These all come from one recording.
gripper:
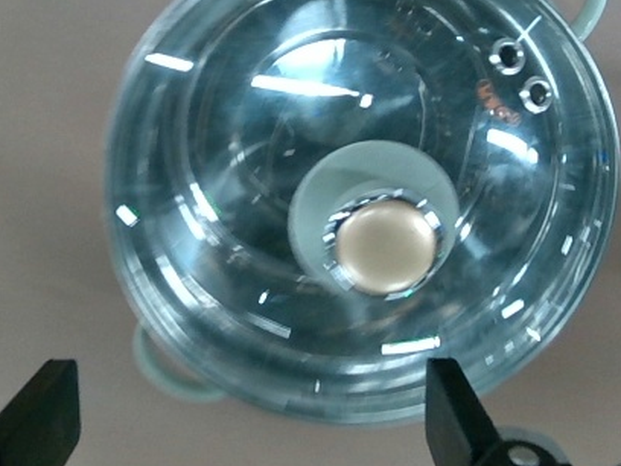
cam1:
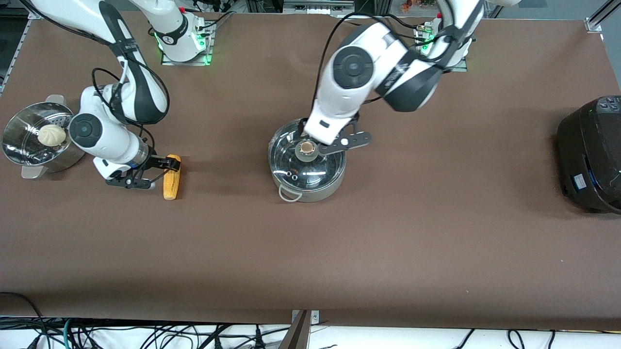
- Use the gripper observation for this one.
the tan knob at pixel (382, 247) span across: 36 millimetres
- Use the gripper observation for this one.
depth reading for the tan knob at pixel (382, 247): 219 millimetres
